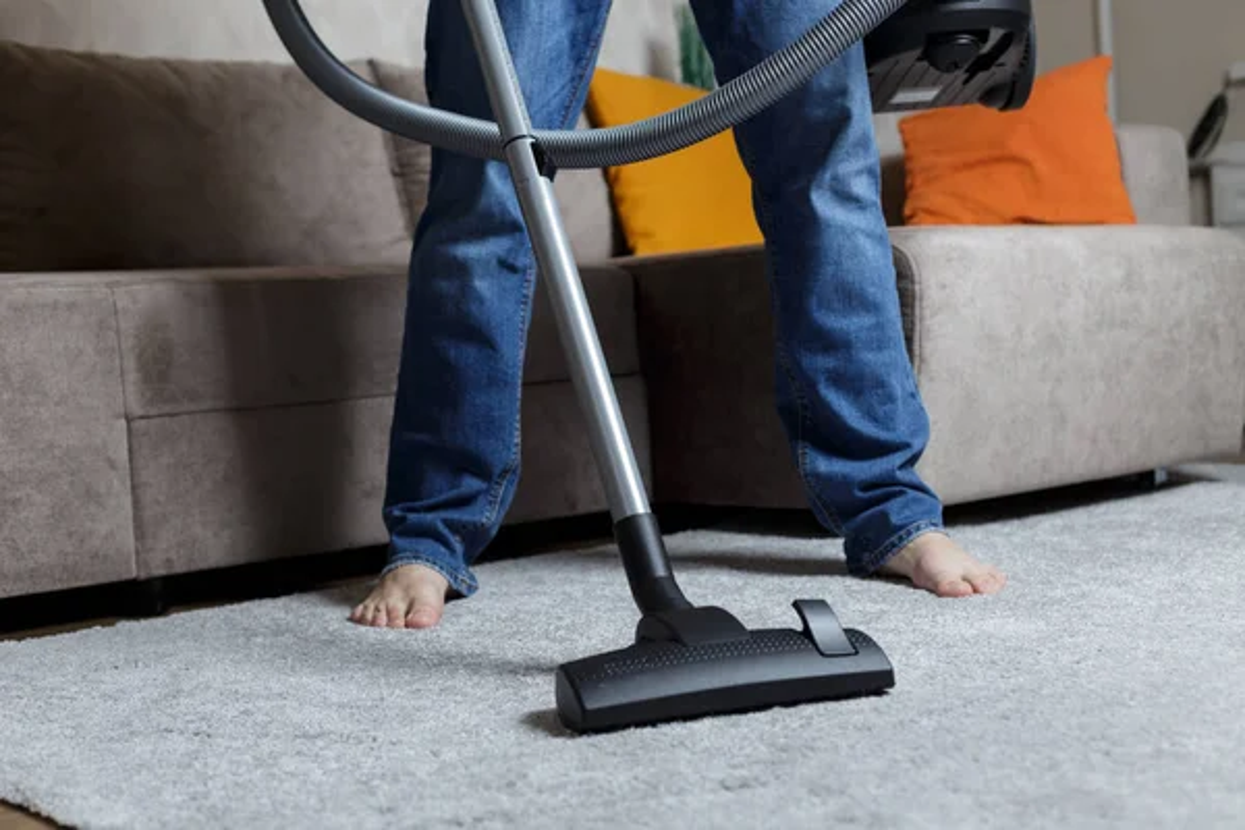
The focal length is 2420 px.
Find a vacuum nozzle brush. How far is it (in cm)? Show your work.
Pixel: (718, 671)
Endpoints: (557, 687), (880, 650)
Span in pixels = sqrt((880 - 557)^2 + (687 - 650)^2) = 325 px
Physical span: about 27.9 cm
Depth = focal length * physical span / span in pixels = 2420 * 27.9 / 325 = 207.7 cm
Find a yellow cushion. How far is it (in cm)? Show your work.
Pixel: (673, 179)
Endpoints: (600, 69), (721, 245)
Span in pixels = sqrt((721 - 600)^2 + (245 - 69)^2) = 214 px
Physical span: about 31.8 cm
Depth = focal length * physical span / span in pixels = 2420 * 31.8 / 214 = 359.6 cm
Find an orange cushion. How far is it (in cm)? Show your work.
Pixel: (1021, 158)
Endpoints: (907, 177), (1115, 142)
Span in pixels = sqrt((1115 - 907)^2 + (177 - 142)^2) = 211 px
Physical span: about 30.5 cm
Depth = focal length * physical span / span in pixels = 2420 * 30.5 / 211 = 349.8 cm
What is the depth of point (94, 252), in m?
3.07
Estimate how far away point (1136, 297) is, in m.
3.00
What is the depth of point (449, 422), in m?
2.50
